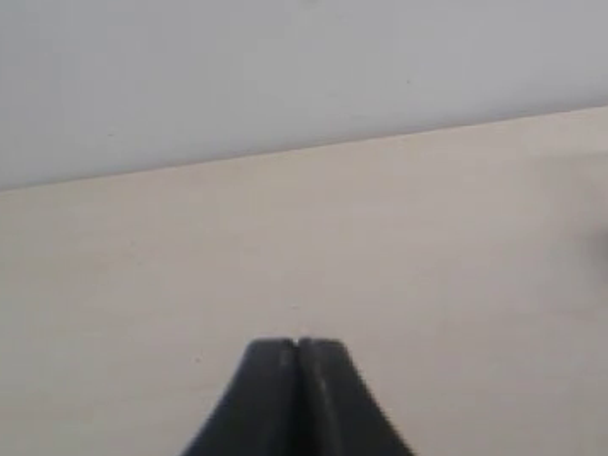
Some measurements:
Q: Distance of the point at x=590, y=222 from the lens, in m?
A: 0.57 m
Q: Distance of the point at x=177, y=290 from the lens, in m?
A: 0.53 m
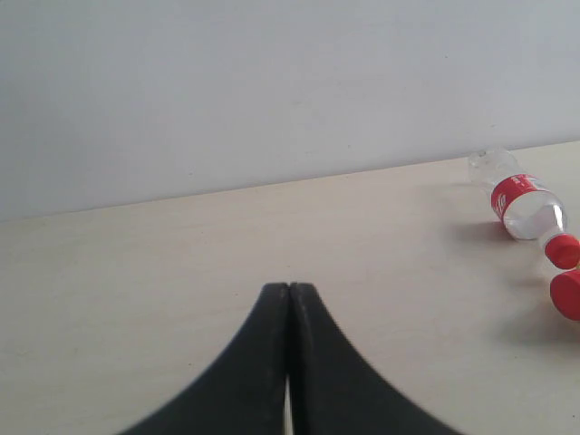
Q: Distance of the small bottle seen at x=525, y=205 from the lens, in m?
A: 0.48 m
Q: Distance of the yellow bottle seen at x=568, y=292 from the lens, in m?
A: 0.38 m
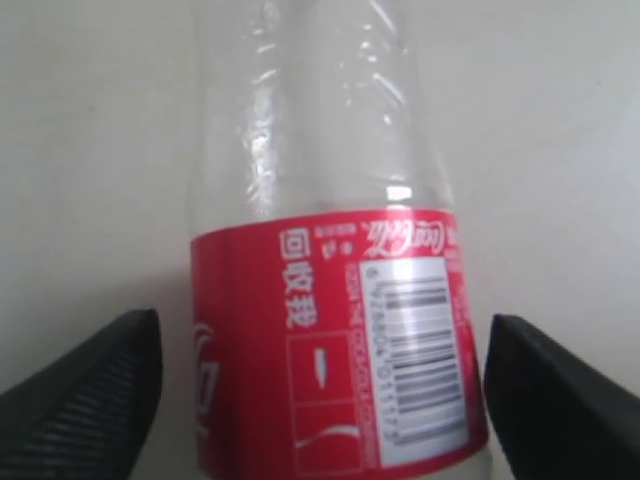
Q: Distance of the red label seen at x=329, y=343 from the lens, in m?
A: 0.09 m
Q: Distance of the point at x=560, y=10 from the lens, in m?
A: 0.19 m
